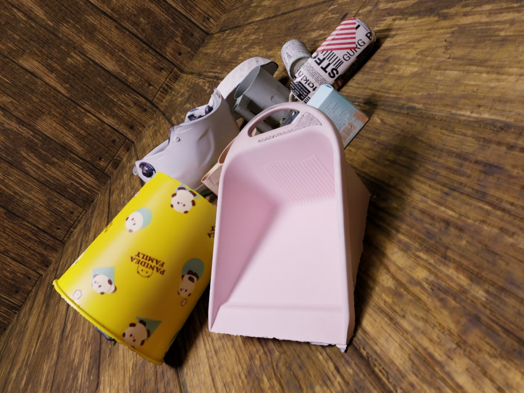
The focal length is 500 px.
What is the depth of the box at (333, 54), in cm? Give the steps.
Endpoints: (367, 25), (298, 99)
True size ≈ 17.7 cm
Size in pixels = √((367 − 298)² + (99 − 25)²) = 101 px
Distance = focal length × true size / size in pixels = 500 × 17.7 / 101 = 87.6 cm
